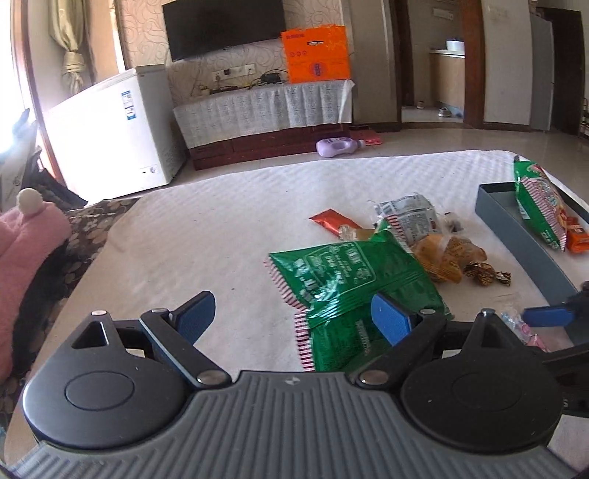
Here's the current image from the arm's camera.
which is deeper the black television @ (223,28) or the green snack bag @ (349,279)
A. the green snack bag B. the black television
B
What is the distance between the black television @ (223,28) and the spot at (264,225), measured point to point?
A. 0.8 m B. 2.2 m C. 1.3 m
B
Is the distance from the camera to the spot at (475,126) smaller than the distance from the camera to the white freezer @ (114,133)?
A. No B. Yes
A
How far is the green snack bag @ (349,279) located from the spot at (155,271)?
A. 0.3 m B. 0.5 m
A
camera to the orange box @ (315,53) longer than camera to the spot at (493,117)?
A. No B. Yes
A
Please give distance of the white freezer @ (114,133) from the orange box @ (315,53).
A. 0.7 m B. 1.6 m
B
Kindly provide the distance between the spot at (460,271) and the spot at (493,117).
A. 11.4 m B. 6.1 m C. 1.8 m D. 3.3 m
D
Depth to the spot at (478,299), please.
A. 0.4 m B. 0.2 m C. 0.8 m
B
